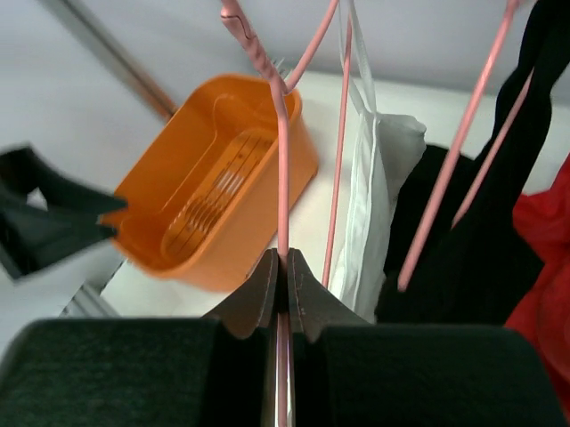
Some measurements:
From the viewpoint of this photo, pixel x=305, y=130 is 59 cm away.
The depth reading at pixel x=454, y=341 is 3 cm.
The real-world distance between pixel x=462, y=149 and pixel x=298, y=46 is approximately 47 cm.
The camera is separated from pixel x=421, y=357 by 3 cm.
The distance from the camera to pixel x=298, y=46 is 83 cm.
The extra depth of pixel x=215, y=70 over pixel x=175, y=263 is 18 cm.
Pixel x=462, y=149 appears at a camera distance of 59 cm.
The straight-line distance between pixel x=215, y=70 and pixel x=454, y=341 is 94 cm.
